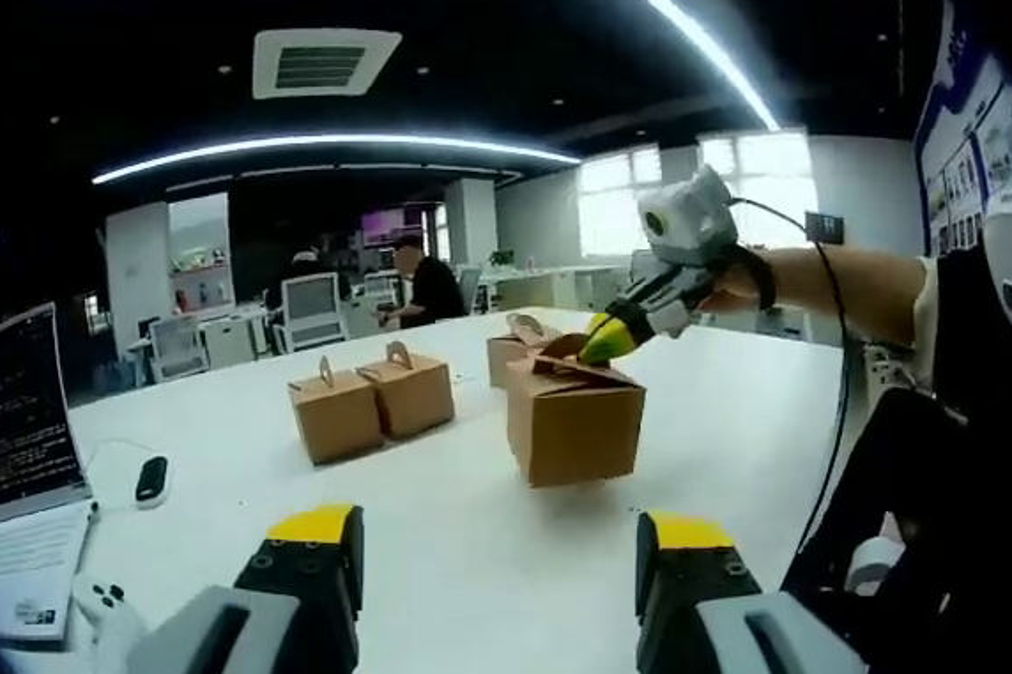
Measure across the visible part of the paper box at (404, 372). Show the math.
Physical size: about 12.3 cm
Edges: (391, 342), (428, 426)
Size in pixels = sqrt((428 - 391)^2 + (426 - 342)^2) = 92 px
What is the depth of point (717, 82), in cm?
241.4
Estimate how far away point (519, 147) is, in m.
4.54
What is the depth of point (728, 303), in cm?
30.3
